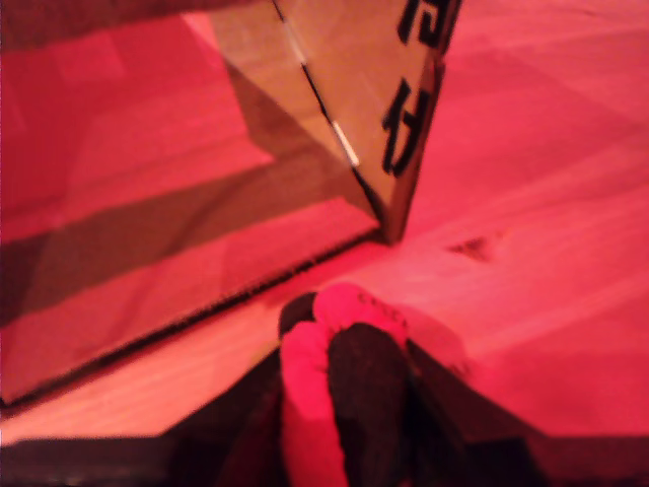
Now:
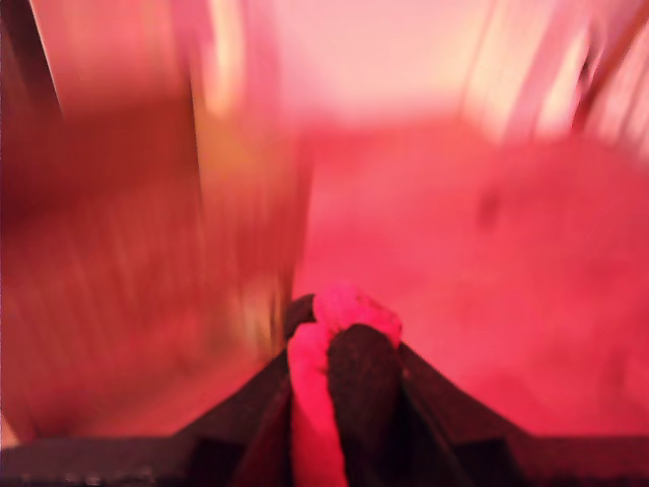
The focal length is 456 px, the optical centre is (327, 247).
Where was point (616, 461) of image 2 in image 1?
on the gripper
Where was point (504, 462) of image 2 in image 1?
on the gripper
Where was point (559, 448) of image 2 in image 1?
on the gripper
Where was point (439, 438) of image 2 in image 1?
on the gripper
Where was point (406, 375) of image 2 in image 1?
on the gripper
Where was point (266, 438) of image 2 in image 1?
on the gripper
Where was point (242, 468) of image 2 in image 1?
on the gripper
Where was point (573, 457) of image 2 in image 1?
on the gripper
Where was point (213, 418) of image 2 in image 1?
on the gripper
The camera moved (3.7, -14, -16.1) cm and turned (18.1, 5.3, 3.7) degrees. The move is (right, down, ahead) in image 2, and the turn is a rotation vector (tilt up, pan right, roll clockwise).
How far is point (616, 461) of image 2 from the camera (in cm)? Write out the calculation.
Match in image 1: it moves with the camera, so can't triangulate
Depth by eye ≈ 5.4 cm
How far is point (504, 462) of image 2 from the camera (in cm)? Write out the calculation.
Match in image 1: it moves with the camera, so can't triangulate
Depth by eye ≈ 5.5 cm
